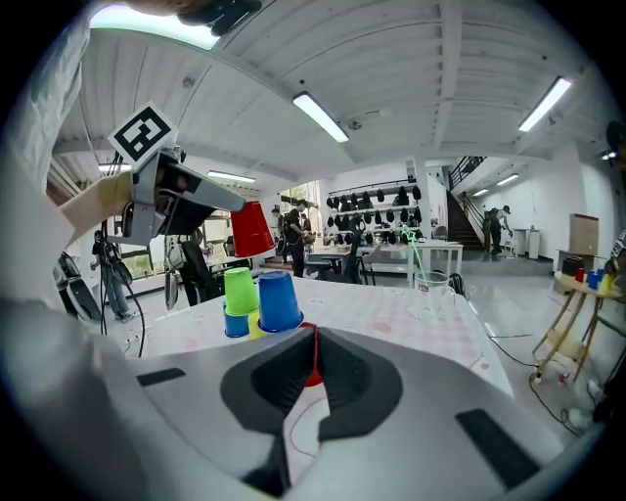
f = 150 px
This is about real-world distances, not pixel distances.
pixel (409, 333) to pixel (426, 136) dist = 3.77 meters
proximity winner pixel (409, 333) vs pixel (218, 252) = pixel (409, 333)
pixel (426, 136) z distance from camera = 2.06 meters
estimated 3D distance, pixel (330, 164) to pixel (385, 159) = 1.42 meters
